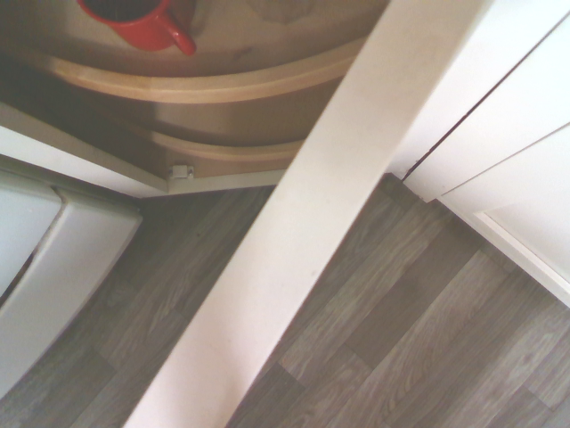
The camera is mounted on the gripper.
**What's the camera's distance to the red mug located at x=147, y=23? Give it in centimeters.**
about 44.5 centimeters

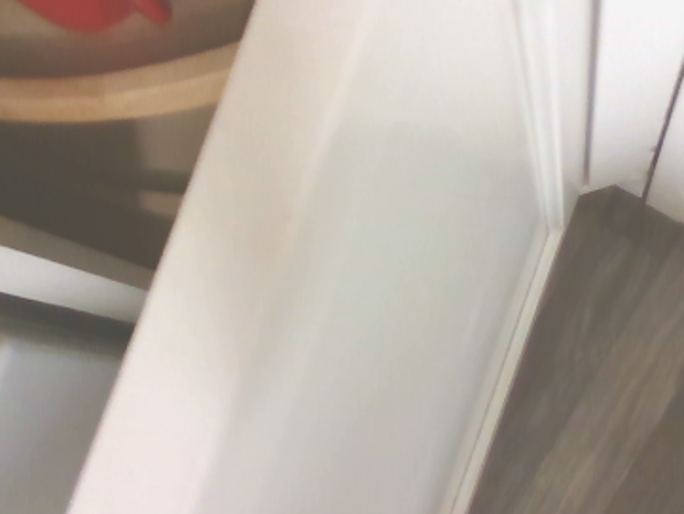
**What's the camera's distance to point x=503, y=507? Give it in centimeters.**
about 96.9 centimeters

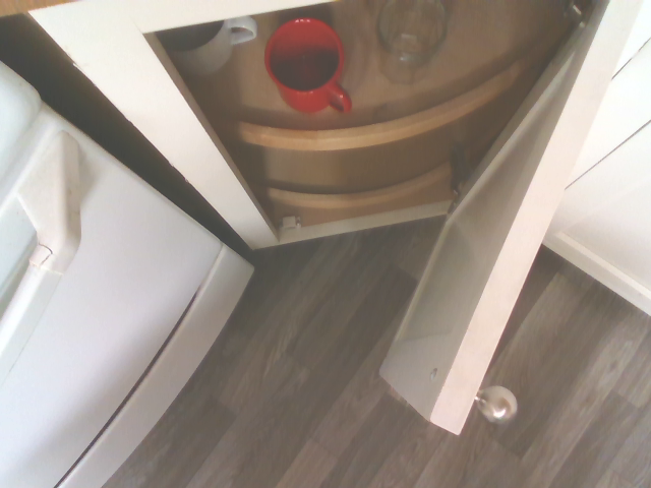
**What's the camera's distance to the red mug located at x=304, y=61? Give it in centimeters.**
about 75.8 centimeters

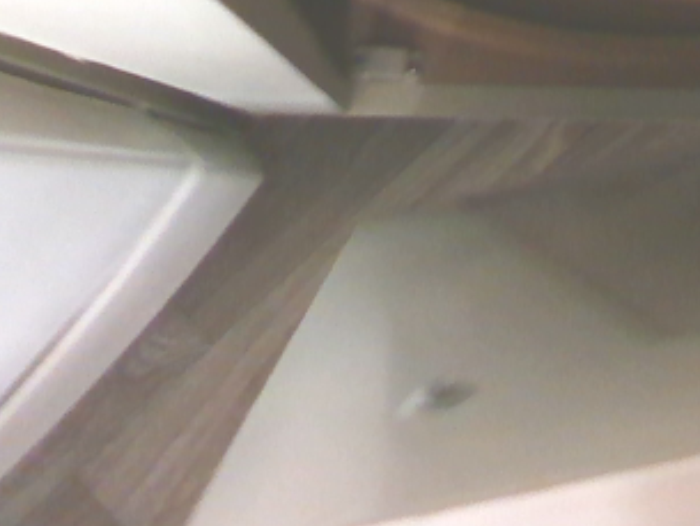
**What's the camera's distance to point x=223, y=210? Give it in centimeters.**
about 78.0 centimeters

